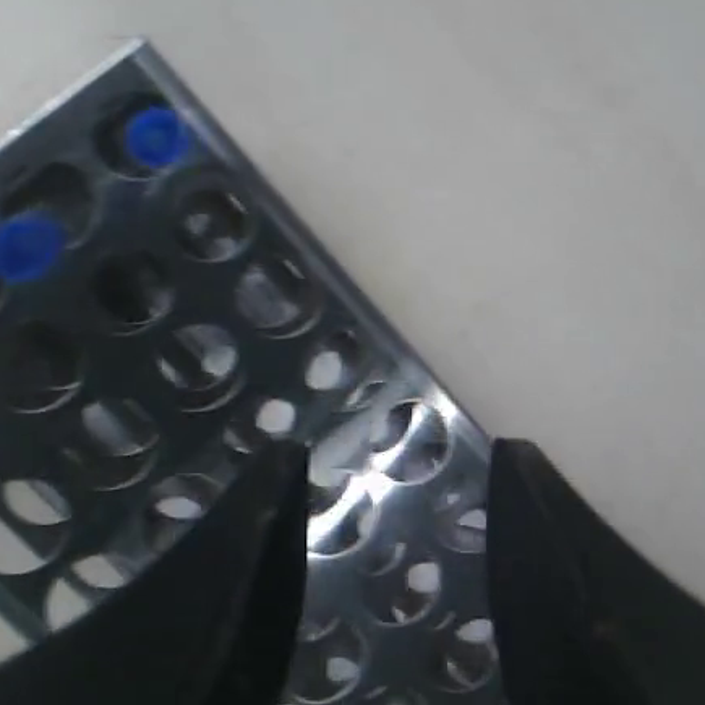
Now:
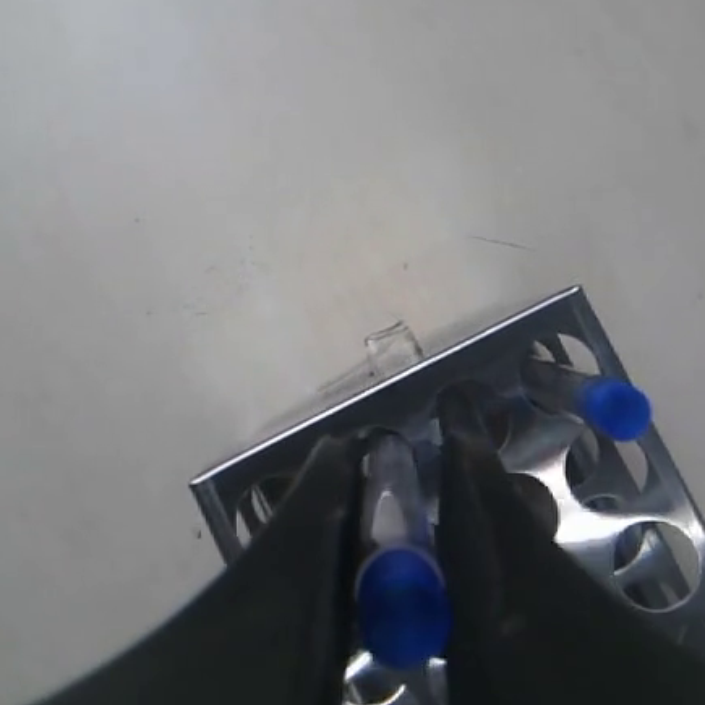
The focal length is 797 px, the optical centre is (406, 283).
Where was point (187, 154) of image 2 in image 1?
out of view
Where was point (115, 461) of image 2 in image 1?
out of view
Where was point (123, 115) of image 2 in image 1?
out of view
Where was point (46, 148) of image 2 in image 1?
out of view
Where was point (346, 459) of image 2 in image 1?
on the gripper
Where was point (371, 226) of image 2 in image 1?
out of view
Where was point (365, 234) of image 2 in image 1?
out of view
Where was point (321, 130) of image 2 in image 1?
out of view
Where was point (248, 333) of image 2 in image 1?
out of view
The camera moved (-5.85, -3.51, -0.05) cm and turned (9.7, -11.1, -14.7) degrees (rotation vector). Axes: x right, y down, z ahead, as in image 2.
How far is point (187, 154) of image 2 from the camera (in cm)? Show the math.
Same point in image 1: out of view, so can't triangulate
Depth by eye ≈ 28.8 cm
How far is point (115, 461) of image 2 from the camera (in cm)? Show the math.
Same point in image 1: out of view, so can't triangulate
Depth by eye ≈ 27.1 cm
